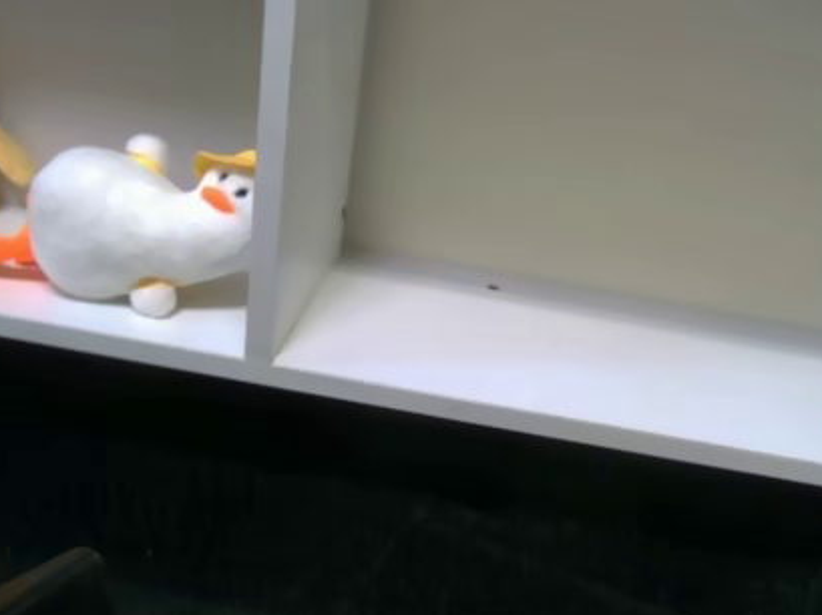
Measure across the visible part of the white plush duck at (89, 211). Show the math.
True size: about 7.3 cm
Edges: (77, 295), (99, 150)
Apparent size = sqrt((99 - 77)^2 + (295 - 150)^2) = 147 px
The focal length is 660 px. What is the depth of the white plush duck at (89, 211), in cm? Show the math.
Depth = focal length * true size / apparent size = 660 * 7.3 / 147 = 32.8 cm
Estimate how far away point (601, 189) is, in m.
0.465
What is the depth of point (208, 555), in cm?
31.8
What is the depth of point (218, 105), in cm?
42.4
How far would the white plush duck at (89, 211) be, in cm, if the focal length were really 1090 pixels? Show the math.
Depth = focal length * true size / apparent size = 1090 * 7.3 / 147 = 54.1 cm
